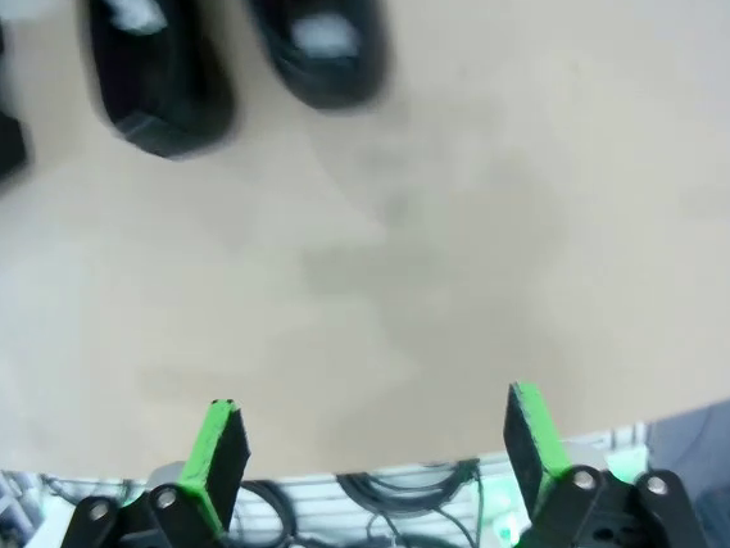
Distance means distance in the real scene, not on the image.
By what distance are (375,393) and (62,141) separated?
343mm

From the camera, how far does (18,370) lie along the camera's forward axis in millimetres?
408

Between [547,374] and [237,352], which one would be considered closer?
[547,374]

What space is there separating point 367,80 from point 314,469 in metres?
0.318

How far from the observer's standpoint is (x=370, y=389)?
35.8 cm

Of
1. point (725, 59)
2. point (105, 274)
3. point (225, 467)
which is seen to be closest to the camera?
point (225, 467)

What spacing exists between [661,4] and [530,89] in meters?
0.133

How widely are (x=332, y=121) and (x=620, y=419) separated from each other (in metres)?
0.330

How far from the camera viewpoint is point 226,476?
11.0 centimetres

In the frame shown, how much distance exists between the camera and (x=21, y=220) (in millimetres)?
357

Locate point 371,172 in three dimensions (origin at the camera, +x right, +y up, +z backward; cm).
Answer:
(0.4, 6.9, -31.3)

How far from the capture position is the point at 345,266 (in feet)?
1.095

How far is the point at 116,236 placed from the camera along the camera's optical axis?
0.349 m

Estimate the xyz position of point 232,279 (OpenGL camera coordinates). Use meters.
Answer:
(-0.101, -0.003, -0.347)

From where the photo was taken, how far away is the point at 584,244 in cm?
30.8

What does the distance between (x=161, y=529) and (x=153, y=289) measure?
31.2 centimetres

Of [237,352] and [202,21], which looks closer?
[202,21]

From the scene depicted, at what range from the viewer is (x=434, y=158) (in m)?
0.306

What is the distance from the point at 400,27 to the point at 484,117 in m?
0.083

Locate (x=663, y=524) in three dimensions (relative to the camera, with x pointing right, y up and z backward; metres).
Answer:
(0.058, -0.048, -0.067)

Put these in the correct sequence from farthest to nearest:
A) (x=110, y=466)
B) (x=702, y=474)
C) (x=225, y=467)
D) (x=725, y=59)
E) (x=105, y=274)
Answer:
1. (x=702, y=474)
2. (x=110, y=466)
3. (x=105, y=274)
4. (x=725, y=59)
5. (x=225, y=467)

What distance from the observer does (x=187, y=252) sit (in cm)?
34.5

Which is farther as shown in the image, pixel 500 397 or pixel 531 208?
pixel 500 397
